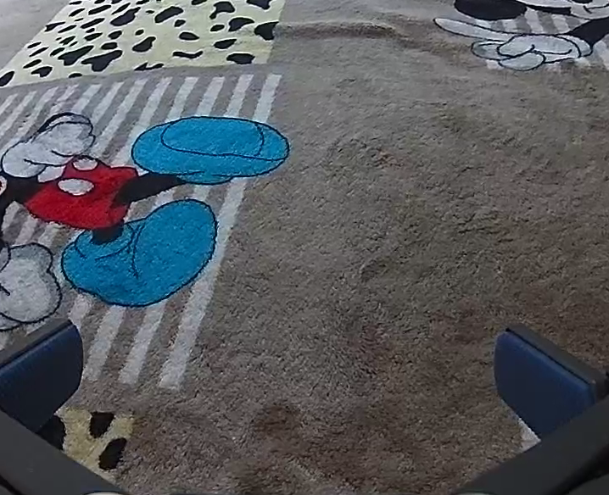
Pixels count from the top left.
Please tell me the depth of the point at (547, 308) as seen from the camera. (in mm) roughly 288 mm
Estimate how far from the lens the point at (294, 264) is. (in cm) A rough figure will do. roughly 34 cm
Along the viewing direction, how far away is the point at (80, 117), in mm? roughly 483 mm
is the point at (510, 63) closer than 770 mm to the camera yes
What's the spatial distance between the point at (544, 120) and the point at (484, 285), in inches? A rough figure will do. roughly 6 in
